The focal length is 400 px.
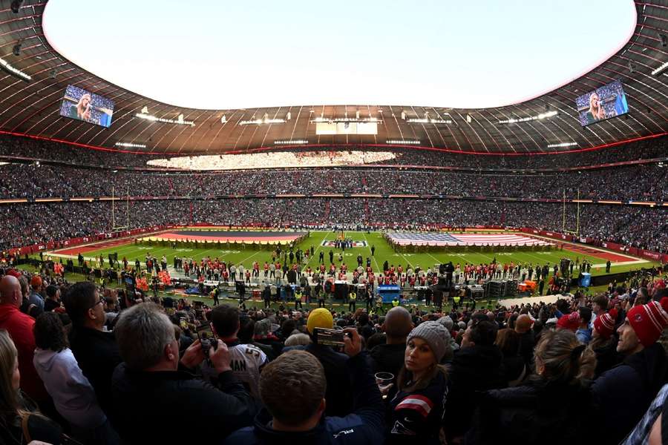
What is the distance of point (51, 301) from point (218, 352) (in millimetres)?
7966

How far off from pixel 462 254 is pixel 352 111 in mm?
36282

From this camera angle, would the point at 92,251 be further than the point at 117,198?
No

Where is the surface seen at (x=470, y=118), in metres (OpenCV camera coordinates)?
(22.42, -17.07, 65.44)

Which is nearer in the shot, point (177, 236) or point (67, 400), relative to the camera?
point (67, 400)

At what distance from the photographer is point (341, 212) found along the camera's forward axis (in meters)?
72.2

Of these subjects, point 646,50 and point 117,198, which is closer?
point 646,50

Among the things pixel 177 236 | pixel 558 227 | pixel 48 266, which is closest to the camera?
pixel 48 266

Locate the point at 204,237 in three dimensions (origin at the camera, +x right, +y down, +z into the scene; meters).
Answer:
(-15.85, 1.86, 48.94)

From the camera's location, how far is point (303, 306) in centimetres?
2206

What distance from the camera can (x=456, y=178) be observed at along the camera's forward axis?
78.6m

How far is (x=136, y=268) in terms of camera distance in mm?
28641

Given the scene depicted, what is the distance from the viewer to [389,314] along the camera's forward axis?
4.53 m

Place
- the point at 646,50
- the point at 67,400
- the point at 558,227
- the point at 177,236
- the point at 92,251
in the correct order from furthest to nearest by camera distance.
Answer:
the point at 558,227
the point at 177,236
the point at 92,251
the point at 646,50
the point at 67,400

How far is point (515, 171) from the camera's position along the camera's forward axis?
78.0 metres

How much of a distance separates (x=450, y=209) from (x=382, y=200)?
12.4 meters

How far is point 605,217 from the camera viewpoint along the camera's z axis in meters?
54.6

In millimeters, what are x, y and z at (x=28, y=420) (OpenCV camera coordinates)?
(-1752, 1139, 2293)

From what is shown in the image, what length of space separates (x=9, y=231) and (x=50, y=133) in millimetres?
21407

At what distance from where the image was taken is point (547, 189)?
7044 cm

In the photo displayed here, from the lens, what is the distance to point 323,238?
165ft

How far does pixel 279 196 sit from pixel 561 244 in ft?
157

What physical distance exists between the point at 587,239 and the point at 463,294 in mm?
33619
